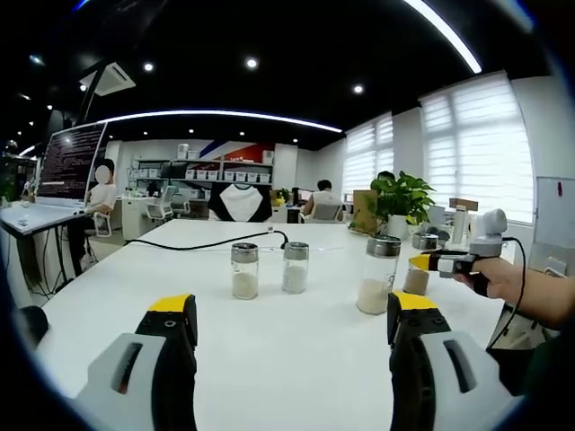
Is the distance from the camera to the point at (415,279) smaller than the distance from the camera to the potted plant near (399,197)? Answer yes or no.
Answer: Yes.
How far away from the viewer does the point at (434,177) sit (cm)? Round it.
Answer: 203
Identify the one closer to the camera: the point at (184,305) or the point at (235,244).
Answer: point at (184,305)
